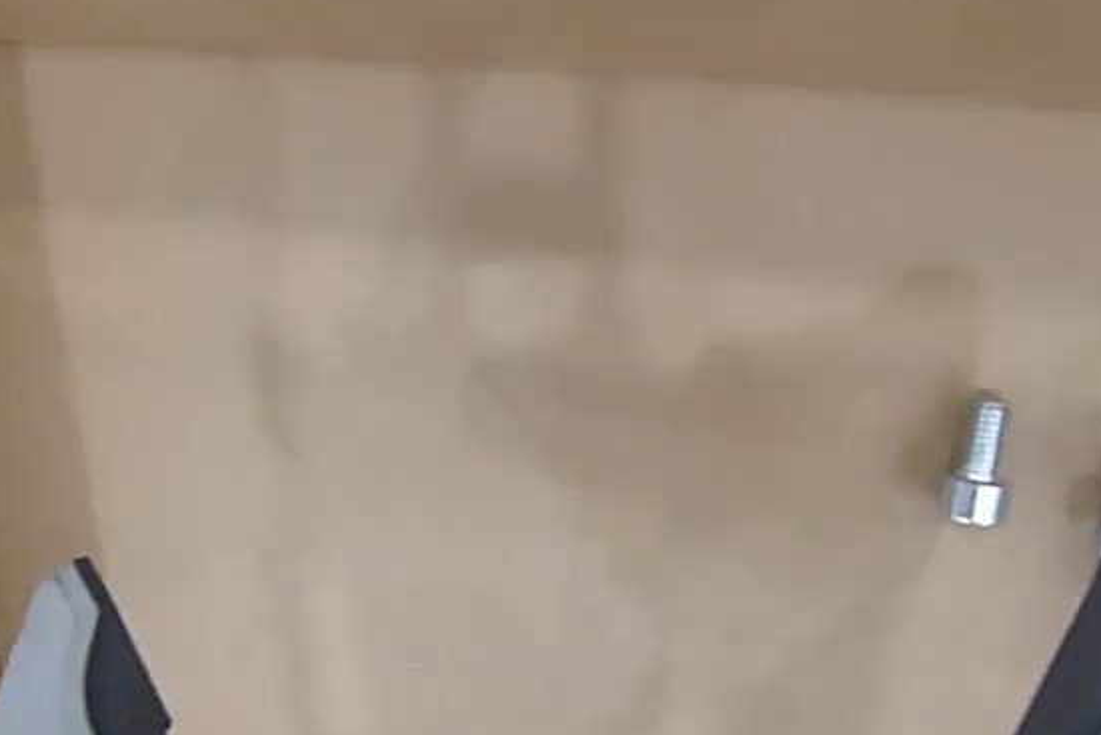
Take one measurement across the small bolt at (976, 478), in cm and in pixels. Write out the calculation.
Physical span: about 2.3 cm
Endpoints: (974, 527), (980, 393)
Apparent span = sqrt((980 - 974)^2 + (527 - 393)^2) = 134 px
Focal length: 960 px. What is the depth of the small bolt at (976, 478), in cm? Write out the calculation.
Distance from the camera = focal length * physical span / apparent span = 960 * 2.3 / 134 = 16.5 cm
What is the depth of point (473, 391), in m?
0.174
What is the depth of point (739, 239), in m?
0.160
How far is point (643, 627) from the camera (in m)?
0.192
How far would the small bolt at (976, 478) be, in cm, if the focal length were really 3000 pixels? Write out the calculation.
Distance from the camera = focal length * physical span / apparent span = 3000 * 2.3 / 134 = 51.5 cm
